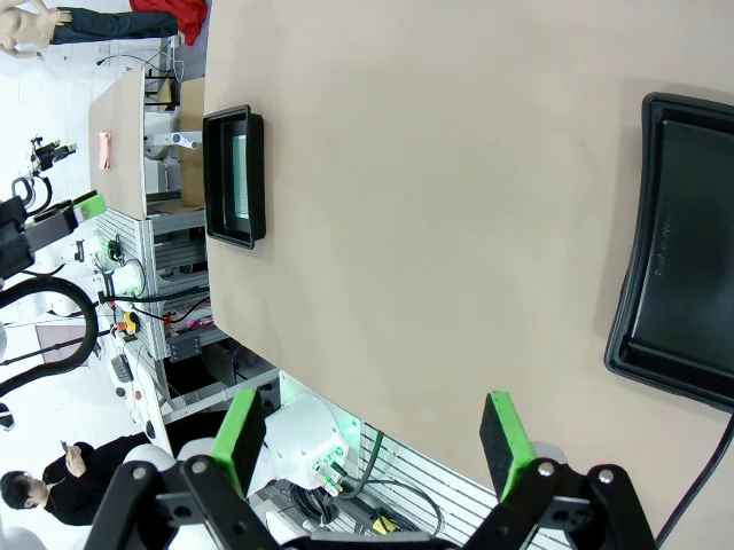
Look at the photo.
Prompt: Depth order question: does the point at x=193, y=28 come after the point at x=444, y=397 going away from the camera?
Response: Yes

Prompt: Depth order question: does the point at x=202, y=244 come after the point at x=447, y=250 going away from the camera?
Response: Yes

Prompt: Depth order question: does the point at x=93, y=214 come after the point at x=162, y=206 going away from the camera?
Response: No

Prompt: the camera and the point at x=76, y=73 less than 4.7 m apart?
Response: Yes

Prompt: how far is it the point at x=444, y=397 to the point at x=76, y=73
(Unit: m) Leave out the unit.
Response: 3.22

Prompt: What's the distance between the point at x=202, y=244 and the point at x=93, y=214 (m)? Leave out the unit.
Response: 1.93

